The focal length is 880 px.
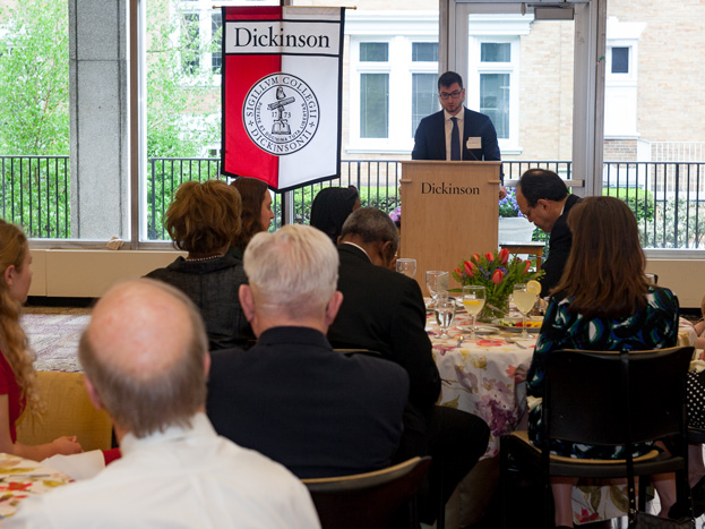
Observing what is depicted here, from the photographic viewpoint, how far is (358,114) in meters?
8.21

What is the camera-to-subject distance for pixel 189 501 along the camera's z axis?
103cm

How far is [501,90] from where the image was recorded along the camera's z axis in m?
7.59

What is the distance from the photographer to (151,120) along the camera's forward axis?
8449 millimetres

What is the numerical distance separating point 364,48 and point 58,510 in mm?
7540

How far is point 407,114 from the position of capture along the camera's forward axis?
26.6 ft

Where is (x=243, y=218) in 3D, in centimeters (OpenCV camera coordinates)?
(-45, -19, 365)

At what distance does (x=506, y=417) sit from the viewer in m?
2.97

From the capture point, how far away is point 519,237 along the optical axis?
686cm

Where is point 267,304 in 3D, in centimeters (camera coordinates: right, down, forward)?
(-17, 8, 176)

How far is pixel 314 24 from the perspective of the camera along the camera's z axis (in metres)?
7.06

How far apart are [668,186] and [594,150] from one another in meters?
0.91

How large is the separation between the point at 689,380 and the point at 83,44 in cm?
686

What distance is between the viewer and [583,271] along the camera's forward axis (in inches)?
105

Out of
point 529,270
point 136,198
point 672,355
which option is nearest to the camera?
point 672,355

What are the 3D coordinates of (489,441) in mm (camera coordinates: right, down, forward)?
(470, 606, 3024)

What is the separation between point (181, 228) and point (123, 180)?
5.76m

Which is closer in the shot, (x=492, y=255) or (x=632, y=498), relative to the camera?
(x=632, y=498)

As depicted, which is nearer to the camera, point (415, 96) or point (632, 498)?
point (632, 498)

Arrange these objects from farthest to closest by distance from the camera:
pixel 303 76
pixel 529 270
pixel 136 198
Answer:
1. pixel 136 198
2. pixel 303 76
3. pixel 529 270

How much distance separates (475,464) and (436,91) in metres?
5.37

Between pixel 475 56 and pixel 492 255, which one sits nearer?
pixel 492 255

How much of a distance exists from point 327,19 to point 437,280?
444 cm
